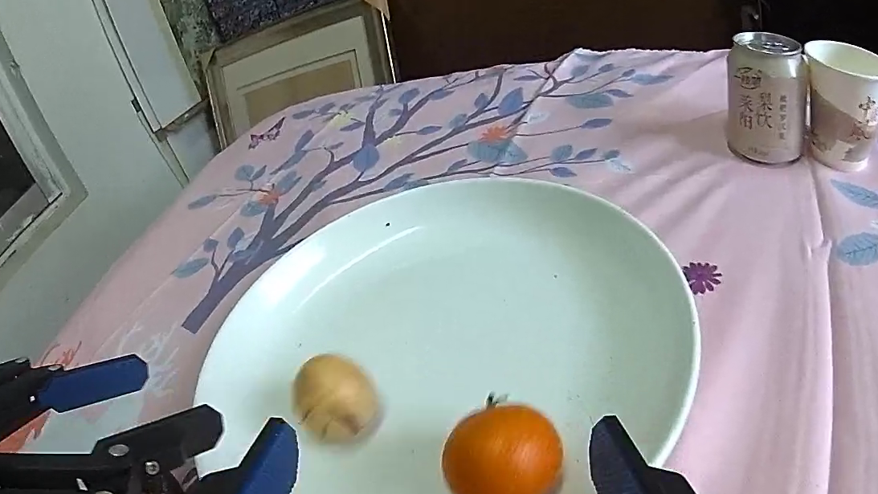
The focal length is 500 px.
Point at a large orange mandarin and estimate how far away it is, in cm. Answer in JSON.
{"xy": [503, 454], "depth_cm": 17.2}
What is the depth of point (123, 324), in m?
0.381
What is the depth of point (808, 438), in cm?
16.6
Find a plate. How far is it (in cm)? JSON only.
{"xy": [538, 295], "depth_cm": 26.8}
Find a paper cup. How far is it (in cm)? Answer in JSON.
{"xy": [837, 120], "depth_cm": 25.3}
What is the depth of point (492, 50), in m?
1.065
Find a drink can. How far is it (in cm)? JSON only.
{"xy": [765, 63], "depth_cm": 25.9}
